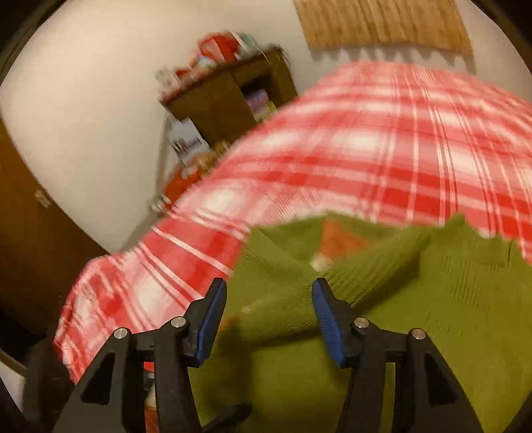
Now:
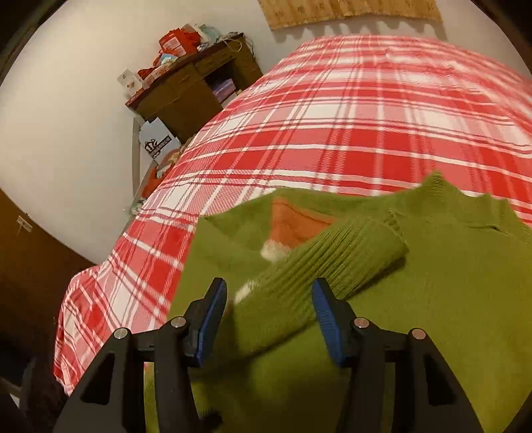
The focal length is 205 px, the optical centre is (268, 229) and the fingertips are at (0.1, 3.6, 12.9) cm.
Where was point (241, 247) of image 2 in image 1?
[292, 258]
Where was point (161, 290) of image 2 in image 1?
[200, 289]
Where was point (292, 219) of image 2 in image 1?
[340, 238]
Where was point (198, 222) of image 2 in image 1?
[250, 231]
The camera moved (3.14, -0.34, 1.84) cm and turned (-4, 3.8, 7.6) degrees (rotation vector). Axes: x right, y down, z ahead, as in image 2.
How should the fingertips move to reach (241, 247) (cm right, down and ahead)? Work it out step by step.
In image 1: (292, 258)
Lens distortion: small
Without the rotation = (292, 258) rotated by (4, -3.8, -7.6) degrees = (281, 241)
Disparity in x = 281 - 241 = 40 px
Pixels from centre = 281 - 268 = 13 px
Depth = (focal length · move right - pixels from centre · move ahead) / disparity = (205 · 3.14 - 13 · 1.84) / 40 = (643.7 - 23.92) / 40 = 619.78 / 40 = 15.5 cm
Right of the camera = (x - centre x) · depth / focal length = (241 - 268) · 15.5 / 205 = -2.0 cm
Down from the camera = (y - centre y) · depth / focal length = (247 - 229) · 15.5 / 205 = 1.4 cm
From the fingertips = (right, down, depth) - fingertips = (-2.0, 1.4, 15.5) - (0.1, 3.6, 12.9) = (-2.1, -2.2, 2.6) cm
Between the fingers? no
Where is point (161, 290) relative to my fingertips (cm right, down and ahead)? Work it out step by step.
In image 1: (200, 289)
Lens distortion: too large to triangulate
Depth by eye ≈ 17.6 cm
Right of the camera ≈ -10.6 cm
Down from the camera ≈ 6.0 cm
From the fingertips = (right, down, depth) - fingertips = (-10.6, 6.0, 17.6) - (0.1, 3.6, 12.9) = (-10.7, 2.4, 4.7) cm
Between the fingers? no
